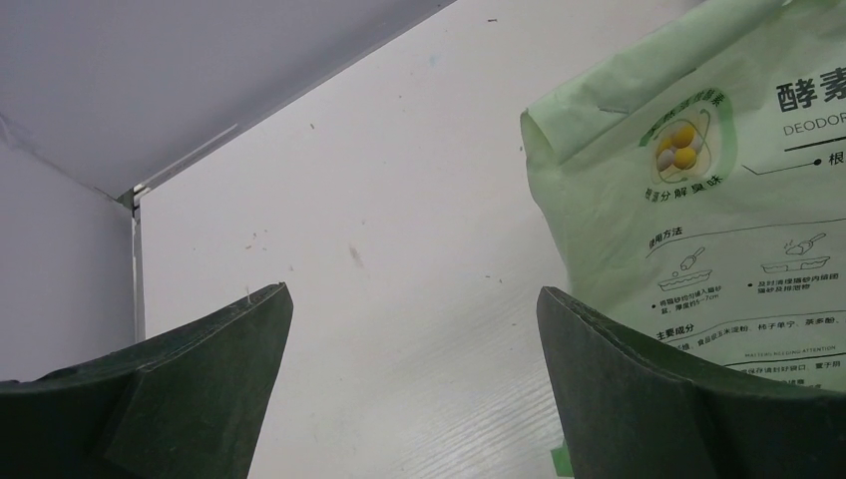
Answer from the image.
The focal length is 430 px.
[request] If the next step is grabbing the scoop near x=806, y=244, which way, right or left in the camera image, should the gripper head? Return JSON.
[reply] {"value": "right"}
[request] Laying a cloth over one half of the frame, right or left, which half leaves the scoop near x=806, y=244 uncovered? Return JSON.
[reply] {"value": "left"}
